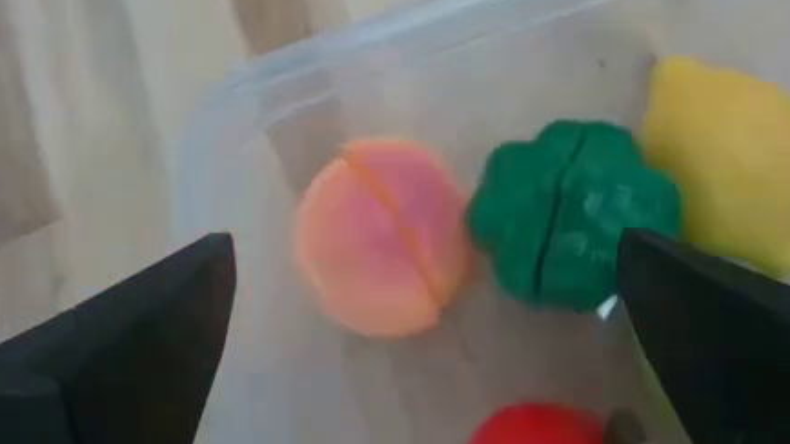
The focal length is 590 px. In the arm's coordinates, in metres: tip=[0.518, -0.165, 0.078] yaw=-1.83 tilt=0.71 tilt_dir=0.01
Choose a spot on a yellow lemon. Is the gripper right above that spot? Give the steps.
Yellow lemon: at (738, 162)
Spot straight below the gripper: (450, 276)
Gap right in the picture ≈ 0.070 m
Gap up in the picture ≈ 0.025 m
Picture right, in the arm's axes = (cos(yaw), sin(yaw)) = (cos(-1.83), sin(-1.83)) = (-0.256, -0.967)
Picture up, in the arm's axes = (-sin(yaw), cos(yaw)) = (0.967, -0.256)
Move = gap right * picture right + gap up * picture up = 0.070 * (-0.256, -0.967) + 0.025 * (0.967, -0.256) = (0.006, -0.074) m
Target = tip + move = (0.518, -0.165) + (0.006, -0.074) = (0.524, -0.239) m
Distance to move = sqrt(0.006^2 + (-0.074)^2) = 0.074 m
Lined up (within 0.02 m)? 0.074 >= 0.02, so no
